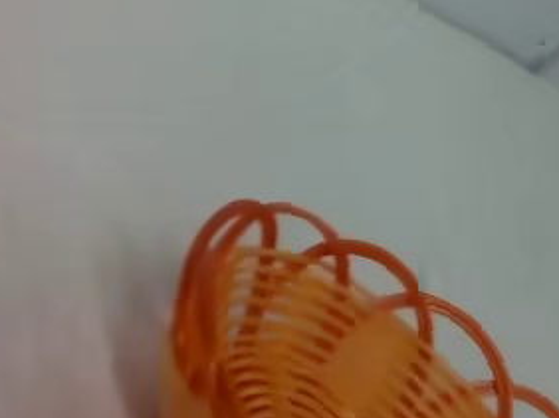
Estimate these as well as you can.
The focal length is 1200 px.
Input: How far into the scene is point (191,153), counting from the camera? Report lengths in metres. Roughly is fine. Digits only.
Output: 0.34
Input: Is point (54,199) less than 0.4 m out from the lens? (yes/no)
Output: Yes
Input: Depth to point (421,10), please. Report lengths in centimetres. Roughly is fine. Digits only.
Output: 56
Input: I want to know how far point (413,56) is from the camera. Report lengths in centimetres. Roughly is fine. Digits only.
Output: 52
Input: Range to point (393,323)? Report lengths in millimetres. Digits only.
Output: 300
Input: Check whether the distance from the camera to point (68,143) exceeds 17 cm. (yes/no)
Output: Yes
